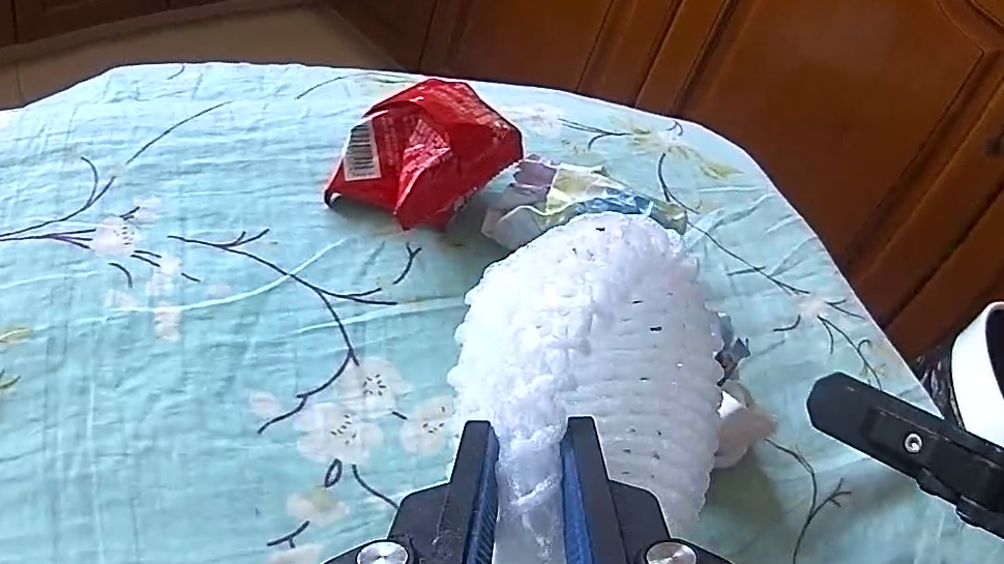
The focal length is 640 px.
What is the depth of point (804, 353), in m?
0.294
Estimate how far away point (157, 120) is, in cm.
27.0
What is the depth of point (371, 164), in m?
0.267
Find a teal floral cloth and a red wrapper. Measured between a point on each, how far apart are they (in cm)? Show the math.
Teal floral cloth: pixel (94, 345), depth ≈ 18.5 cm
Red wrapper: pixel (427, 144), depth ≈ 25.9 cm
Offset across the image ≈ 13.4 cm
Depth offset = 25.9 − 18.5 = 7.4 cm
Distance = √(offset across the image² + depth offset²) = √(13.4² + 7.4²) = 15.3 cm
